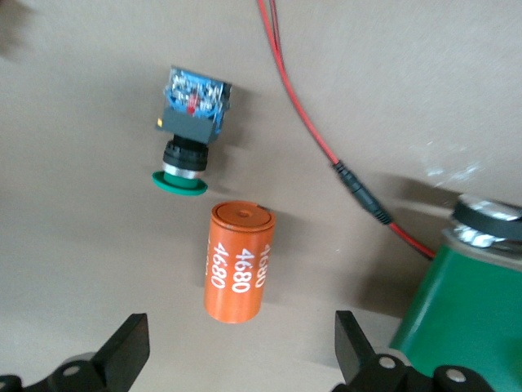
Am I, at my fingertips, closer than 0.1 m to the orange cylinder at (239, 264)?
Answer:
Yes.
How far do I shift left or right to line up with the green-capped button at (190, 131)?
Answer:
3.6 cm left.
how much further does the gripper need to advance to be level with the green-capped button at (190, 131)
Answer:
4.4 cm.
